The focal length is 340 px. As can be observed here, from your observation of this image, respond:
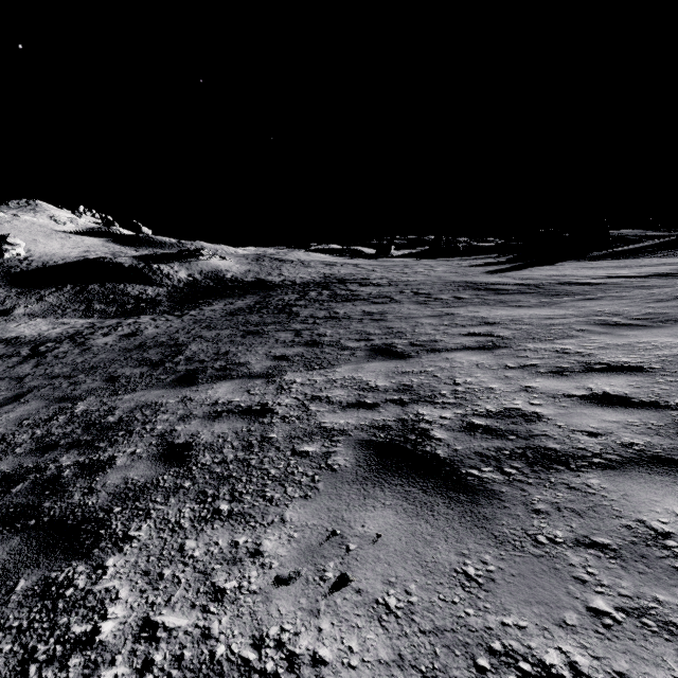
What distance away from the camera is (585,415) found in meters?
2.78

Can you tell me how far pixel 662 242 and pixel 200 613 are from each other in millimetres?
42873

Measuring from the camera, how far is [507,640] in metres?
1.18

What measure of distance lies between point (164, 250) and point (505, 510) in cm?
7523

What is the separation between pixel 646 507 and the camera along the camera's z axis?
5.44 feet

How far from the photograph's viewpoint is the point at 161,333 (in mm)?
13844

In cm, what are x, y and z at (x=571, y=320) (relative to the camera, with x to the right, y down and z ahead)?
(477, -38, 696)

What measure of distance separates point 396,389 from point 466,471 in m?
2.07

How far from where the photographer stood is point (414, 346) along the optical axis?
6766mm

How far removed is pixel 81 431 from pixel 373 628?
17.4 ft

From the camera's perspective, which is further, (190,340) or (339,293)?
(339,293)

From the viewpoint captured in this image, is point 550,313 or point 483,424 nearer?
point 483,424

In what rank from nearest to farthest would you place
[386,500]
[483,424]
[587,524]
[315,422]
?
1. [587,524]
2. [386,500]
3. [483,424]
4. [315,422]

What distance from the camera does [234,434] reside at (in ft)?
12.1

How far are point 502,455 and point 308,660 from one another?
176 cm

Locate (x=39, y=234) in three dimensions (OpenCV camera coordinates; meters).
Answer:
(-52.28, -18.23, 59.22)

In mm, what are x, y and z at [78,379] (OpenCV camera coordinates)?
(-6479, 1016, 8445)

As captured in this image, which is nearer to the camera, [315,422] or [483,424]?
[483,424]

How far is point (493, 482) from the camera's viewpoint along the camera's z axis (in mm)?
2111

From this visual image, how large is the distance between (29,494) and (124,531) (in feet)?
5.77

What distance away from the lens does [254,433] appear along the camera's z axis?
3617mm

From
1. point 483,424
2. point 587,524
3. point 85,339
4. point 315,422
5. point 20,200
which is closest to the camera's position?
point 587,524

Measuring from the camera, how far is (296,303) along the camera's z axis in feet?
57.6
